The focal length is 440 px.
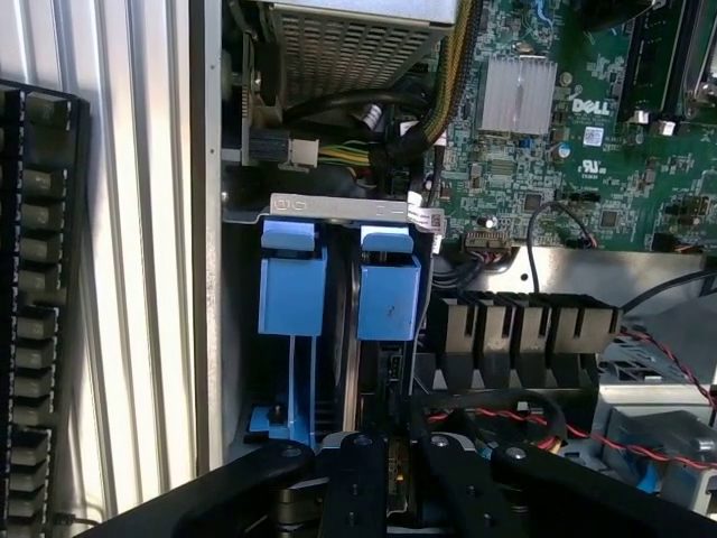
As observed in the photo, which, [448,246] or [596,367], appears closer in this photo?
[596,367]

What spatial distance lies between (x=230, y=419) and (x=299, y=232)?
0.087 metres

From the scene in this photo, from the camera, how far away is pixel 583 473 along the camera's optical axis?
3.60 inches

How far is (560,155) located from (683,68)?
0.099 meters

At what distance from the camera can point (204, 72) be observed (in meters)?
0.116

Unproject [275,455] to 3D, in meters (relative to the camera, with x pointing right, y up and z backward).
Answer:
(-0.019, -0.042, -0.101)

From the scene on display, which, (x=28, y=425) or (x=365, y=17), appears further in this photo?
(x=28, y=425)

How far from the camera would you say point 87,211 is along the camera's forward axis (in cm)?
28.3

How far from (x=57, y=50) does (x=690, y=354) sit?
1.376ft

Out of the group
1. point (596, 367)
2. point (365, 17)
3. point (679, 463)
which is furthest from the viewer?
point (596, 367)

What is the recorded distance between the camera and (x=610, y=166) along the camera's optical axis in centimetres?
29.6

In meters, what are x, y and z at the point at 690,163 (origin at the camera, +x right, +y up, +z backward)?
(0.231, 0.077, -0.303)

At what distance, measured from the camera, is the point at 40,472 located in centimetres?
28.8

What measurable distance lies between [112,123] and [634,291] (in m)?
0.384

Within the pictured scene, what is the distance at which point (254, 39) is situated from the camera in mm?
148

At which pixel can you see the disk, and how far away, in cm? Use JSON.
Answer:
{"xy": [387, 297], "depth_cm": 15.1}

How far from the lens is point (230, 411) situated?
0.173 m

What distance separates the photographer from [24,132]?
24.3 centimetres
